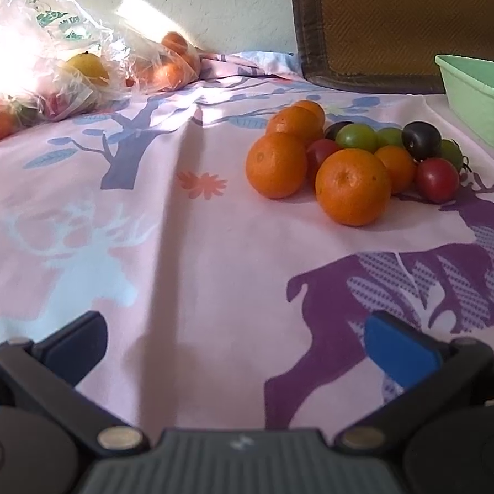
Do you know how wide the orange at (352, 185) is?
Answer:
around 4.1 cm
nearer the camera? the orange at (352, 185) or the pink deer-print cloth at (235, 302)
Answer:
the pink deer-print cloth
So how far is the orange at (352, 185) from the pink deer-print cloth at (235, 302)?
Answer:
around 8.5 cm
